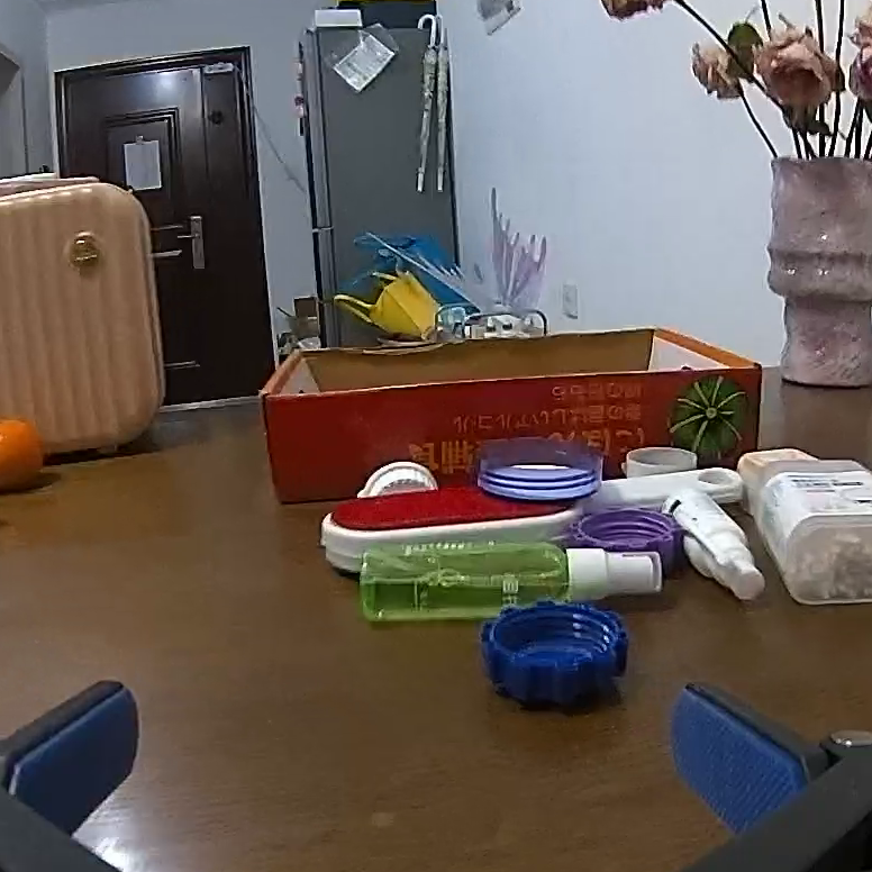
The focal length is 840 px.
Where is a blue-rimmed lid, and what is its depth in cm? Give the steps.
Location: (545, 652)
Edge pixels: (482, 654), (627, 654)
Size in the image = 627 - 482 = 145 px
Physical size ~ 5.2 cm
Distance from the camera = focal length * physical size / size in the image = 840 * 5.2 / 145 = 30.1 cm
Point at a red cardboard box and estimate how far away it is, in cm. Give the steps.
Location: (345, 414)
Edge pixels: (265, 429), (758, 397)
Size in the image = sqrt((758 - 265)**2 + (429 - 397)**2) = 494 px
Physical size ~ 32.4 cm
Distance from the camera = focal length * physical size / size in the image = 840 * 32.4 / 494 = 55.1 cm
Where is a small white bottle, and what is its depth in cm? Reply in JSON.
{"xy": [720, 555], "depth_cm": 35.4}
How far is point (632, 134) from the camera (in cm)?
166.7
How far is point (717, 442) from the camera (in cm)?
53.2
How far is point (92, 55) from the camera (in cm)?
431.6
